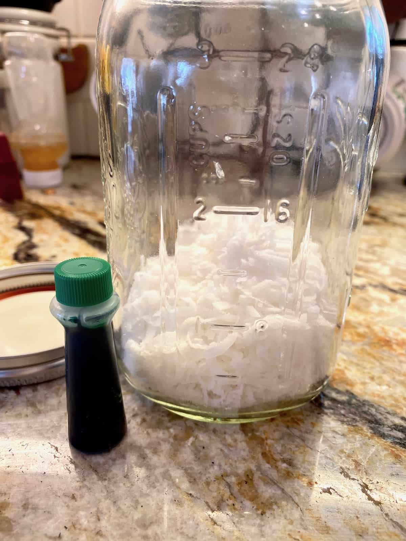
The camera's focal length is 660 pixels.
length of the embossed measurement mark on jar @ (265, 55) ... 0.045 metres.
the dark green liquid @ (93, 390) longest dimension ... 0.043 metres.
breadth of the shredded coconut @ (230, 318) ... 0.076 metres.
the green screw cap @ (83, 282) real width ... 0.018 metres.
the dark green liquid @ (93, 390) width, estimated ... 0.019 metres.
